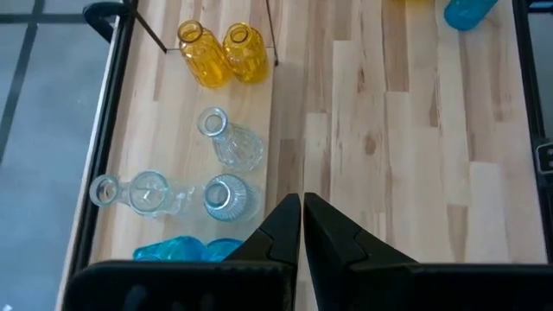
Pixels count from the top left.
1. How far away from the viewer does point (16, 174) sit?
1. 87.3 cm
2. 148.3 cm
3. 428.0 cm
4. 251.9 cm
2.
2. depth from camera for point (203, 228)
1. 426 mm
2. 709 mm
1.
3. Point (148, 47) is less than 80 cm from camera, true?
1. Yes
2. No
1.
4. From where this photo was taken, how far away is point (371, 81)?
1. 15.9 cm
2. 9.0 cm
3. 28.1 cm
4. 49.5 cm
4.
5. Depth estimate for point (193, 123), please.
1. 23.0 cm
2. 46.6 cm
2.
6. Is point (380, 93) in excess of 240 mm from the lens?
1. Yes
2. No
1.
